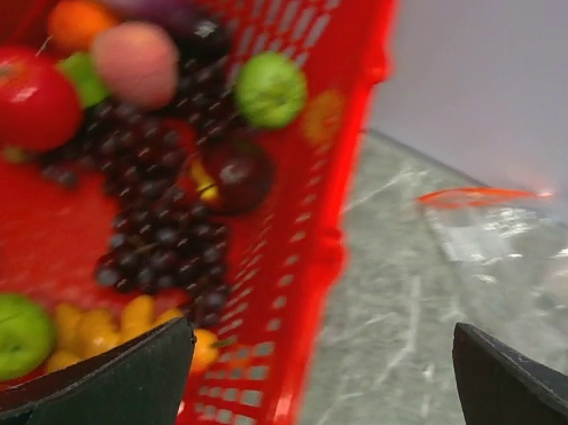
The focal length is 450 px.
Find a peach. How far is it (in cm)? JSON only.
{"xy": [133, 54], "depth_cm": 40.0}
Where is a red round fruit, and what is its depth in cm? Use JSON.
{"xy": [26, 100], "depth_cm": 35.4}
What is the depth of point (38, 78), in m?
0.359
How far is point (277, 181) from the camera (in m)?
0.450
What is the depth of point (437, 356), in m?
0.562
